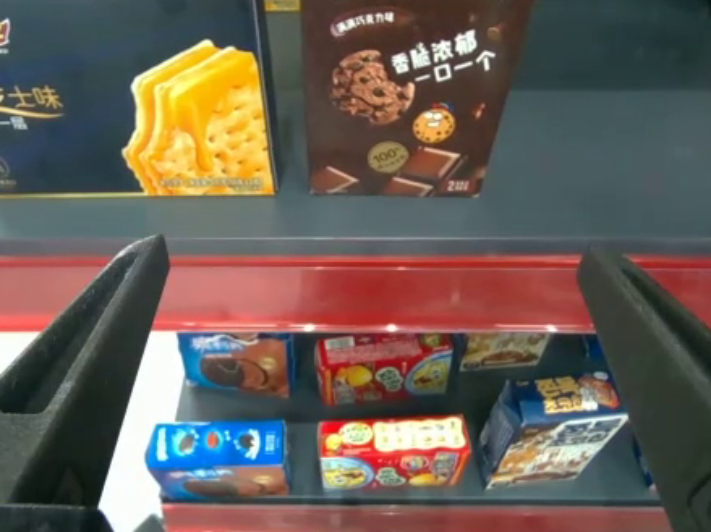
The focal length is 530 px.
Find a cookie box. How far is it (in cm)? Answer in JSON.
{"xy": [212, 460], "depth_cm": 53.2}
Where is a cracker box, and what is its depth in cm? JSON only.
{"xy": [91, 89], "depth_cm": 24.9}
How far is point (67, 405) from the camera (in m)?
0.081
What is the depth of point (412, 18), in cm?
22.4
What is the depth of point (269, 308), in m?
0.281
